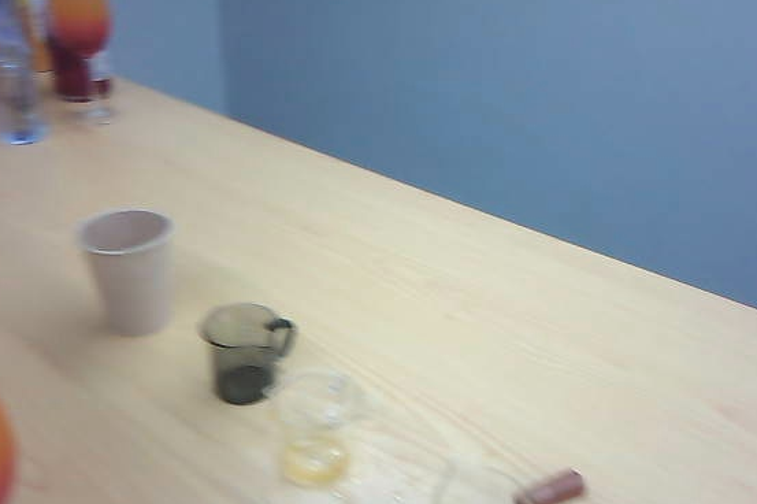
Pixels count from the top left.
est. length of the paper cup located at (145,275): 10.9 centimeters
